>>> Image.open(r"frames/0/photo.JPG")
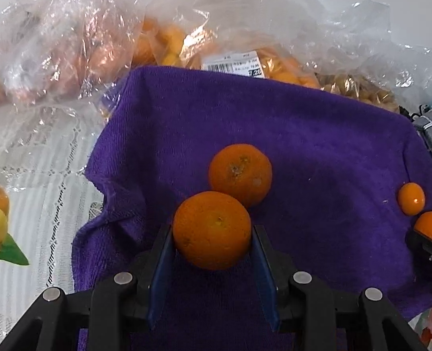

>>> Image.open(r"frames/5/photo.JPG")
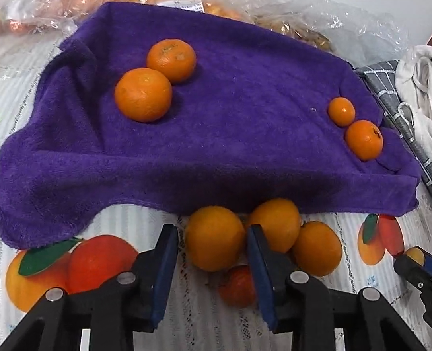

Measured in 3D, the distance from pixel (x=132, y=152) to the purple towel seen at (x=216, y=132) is 6.4 centimeters.
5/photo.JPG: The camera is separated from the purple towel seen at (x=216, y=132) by 18.0 centimeters.
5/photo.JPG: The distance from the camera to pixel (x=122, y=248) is 12.2 centimeters.
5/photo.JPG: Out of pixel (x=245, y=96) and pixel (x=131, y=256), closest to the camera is pixel (x=131, y=256).
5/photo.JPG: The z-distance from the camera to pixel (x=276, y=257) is 9.1 centimeters.
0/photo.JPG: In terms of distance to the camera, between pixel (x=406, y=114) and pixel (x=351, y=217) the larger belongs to pixel (x=406, y=114).
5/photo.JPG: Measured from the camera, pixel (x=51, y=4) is 17.1 centimeters away.
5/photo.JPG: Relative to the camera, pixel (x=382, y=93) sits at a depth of 29.8 centimeters.
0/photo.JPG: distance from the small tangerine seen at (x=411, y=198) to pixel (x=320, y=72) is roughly 17.3 centimeters
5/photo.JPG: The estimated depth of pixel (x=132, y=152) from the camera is 14.9 centimeters.
